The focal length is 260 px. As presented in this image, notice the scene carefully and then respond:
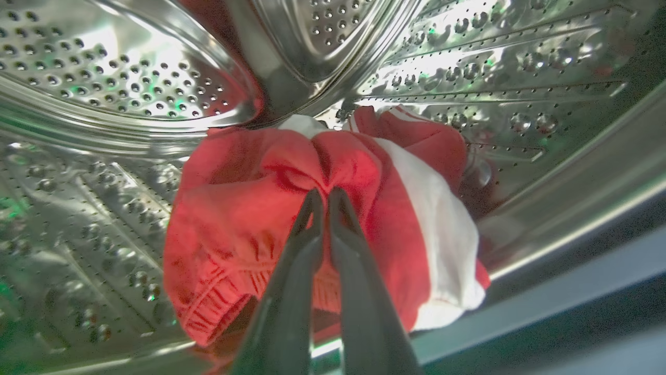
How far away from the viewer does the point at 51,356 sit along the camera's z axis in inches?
4.30
